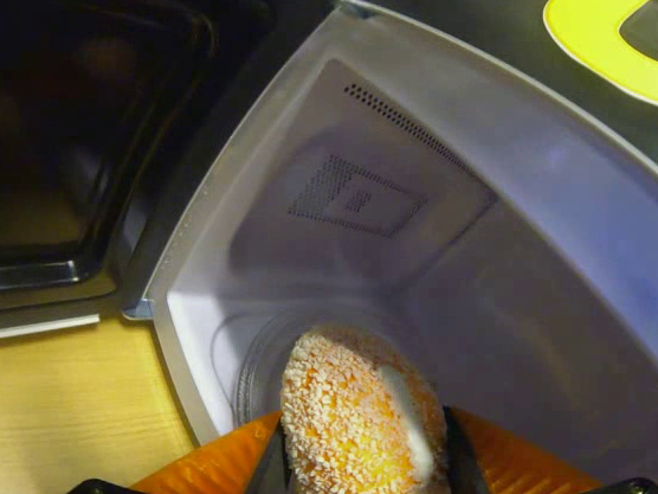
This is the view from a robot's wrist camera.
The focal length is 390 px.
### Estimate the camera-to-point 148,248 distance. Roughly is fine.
Approximately 19 centimetres

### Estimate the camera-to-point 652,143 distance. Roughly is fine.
Approximately 31 centimetres

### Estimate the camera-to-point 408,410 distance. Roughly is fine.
Approximately 11 centimetres

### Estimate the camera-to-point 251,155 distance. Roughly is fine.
Approximately 17 centimetres

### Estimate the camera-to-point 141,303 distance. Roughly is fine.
Approximately 22 centimetres

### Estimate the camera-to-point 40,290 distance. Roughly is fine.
Approximately 15 centimetres

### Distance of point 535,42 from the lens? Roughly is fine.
Approximately 40 centimetres

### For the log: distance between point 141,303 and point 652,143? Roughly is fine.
Approximately 53 centimetres

